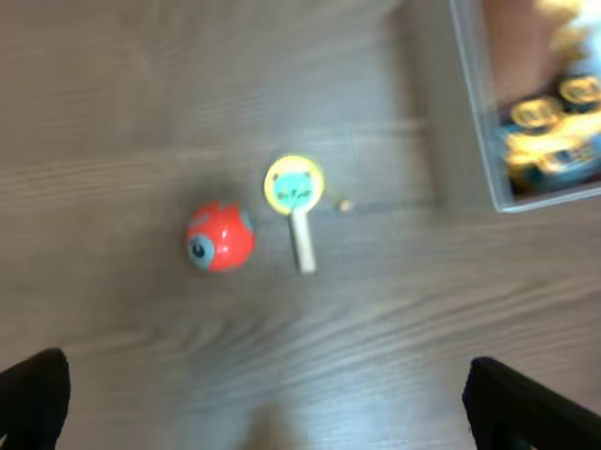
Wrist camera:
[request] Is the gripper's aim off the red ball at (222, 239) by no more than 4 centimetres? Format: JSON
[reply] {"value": false}
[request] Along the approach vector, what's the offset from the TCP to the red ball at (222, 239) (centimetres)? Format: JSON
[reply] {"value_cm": 20.8}
